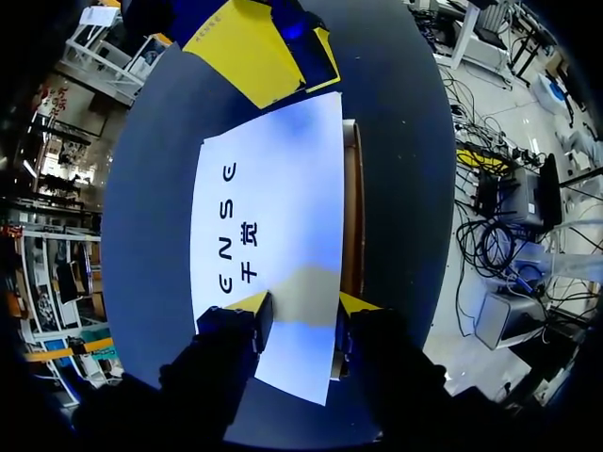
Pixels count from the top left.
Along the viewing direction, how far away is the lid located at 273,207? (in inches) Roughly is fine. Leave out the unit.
4
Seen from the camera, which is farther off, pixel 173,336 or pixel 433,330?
pixel 433,330
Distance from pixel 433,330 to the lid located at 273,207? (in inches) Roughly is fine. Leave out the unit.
38
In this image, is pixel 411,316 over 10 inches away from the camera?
no
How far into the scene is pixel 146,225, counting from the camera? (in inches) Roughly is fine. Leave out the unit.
9
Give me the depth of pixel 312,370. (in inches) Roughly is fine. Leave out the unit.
4
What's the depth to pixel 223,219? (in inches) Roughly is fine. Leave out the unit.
5
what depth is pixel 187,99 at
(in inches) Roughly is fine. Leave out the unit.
9
